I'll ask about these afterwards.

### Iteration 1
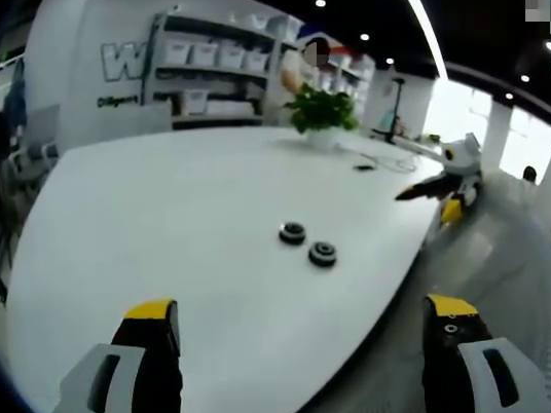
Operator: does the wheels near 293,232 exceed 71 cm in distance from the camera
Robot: No.

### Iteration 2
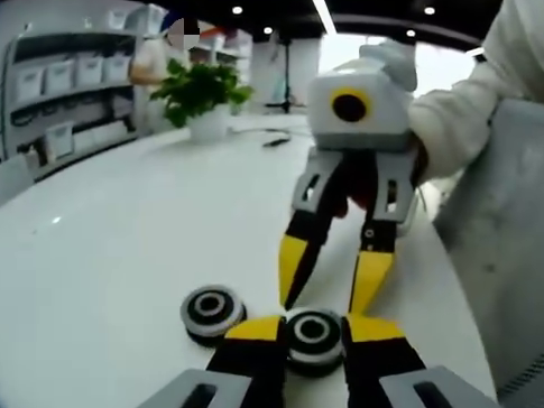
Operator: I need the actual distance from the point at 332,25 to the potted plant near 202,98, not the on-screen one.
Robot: Approximately 445.2 cm.
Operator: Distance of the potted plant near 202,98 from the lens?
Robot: Approximately 68.3 cm.
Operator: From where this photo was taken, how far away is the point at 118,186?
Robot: Approximately 42.8 cm.

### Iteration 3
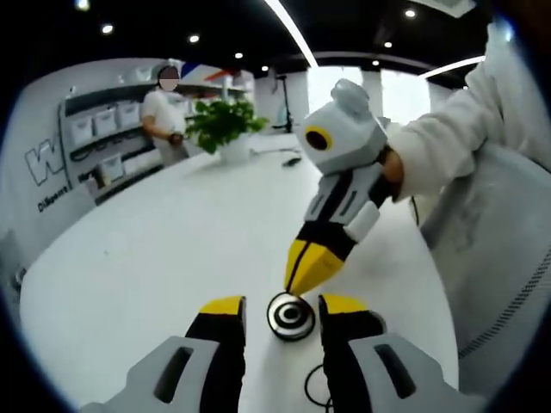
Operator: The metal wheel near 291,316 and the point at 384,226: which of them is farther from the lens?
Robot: The point at 384,226.
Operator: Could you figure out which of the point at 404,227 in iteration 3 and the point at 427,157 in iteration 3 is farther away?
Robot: The point at 404,227 in iteration 3.
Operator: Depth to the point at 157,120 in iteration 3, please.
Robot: Approximately 108.7 cm.
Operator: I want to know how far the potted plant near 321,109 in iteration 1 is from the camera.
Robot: Approximately 86.7 cm.
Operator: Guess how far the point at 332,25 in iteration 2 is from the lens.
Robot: Approximately 356.8 cm.
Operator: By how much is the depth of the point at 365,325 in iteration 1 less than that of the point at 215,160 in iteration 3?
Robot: 70.3 cm.
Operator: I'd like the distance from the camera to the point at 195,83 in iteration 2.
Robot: Approximately 65.6 cm.
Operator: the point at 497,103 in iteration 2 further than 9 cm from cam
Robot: Yes.
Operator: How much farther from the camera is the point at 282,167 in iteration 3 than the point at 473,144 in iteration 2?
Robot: 43.5 cm.
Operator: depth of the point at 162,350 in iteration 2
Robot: Approximately 12.4 cm.
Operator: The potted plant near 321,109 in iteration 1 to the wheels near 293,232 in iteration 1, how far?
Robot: Approximately 71.9 cm.
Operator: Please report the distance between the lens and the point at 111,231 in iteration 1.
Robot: Approximately 29.5 cm.
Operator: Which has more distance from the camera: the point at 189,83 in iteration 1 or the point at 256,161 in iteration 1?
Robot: The point at 189,83 in iteration 1.
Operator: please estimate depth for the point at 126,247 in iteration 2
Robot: Approximately 23.2 cm.
